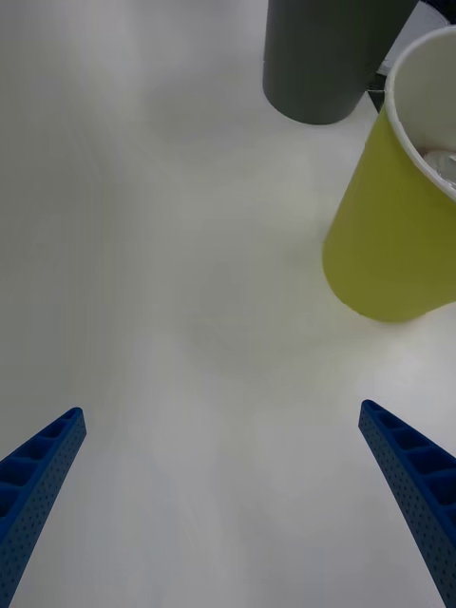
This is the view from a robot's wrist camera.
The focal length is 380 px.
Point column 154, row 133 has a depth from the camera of 52.4 cm.
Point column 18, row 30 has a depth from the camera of 58.4 cm.
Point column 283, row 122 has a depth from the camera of 56.6 cm.
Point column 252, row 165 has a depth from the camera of 52.3 cm.
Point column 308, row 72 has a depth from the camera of 48.9 cm.
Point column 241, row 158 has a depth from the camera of 52.7 cm.
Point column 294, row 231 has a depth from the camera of 48.6 cm.
